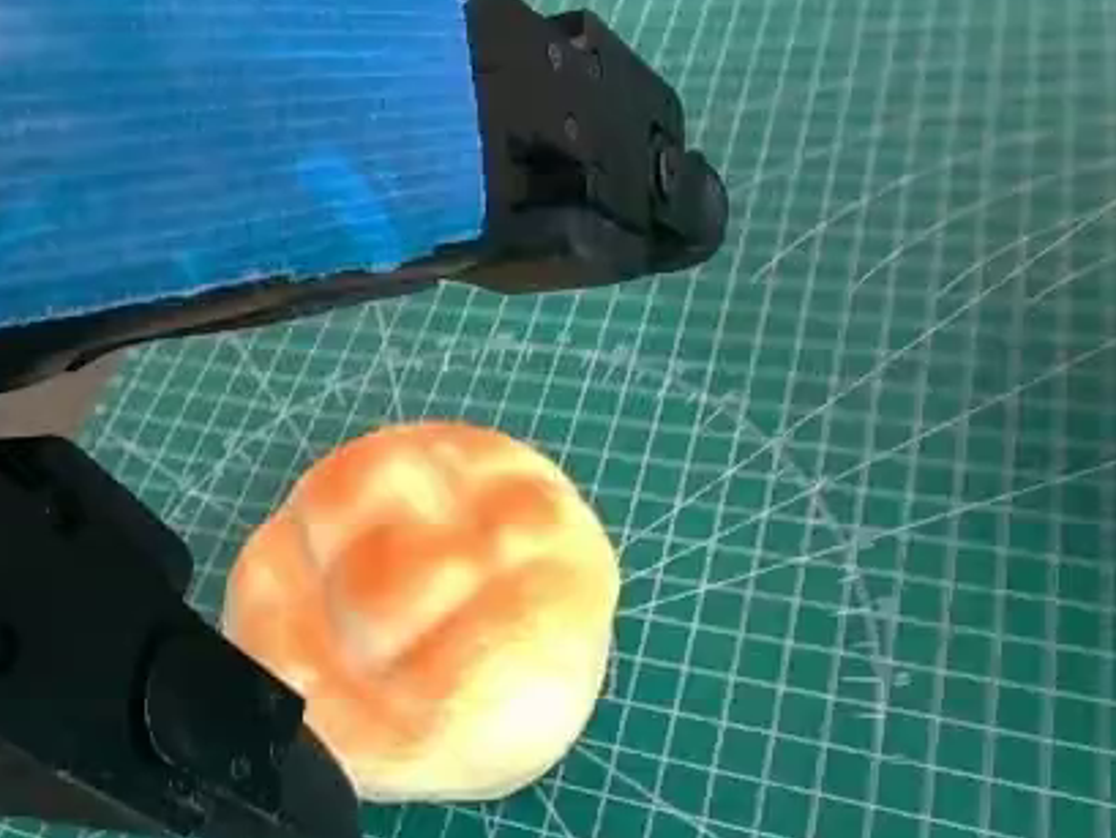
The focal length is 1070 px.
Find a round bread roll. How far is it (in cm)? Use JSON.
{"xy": [424, 610], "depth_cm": 19.0}
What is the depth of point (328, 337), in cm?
29.6
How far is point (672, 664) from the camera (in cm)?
22.2
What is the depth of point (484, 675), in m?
0.188
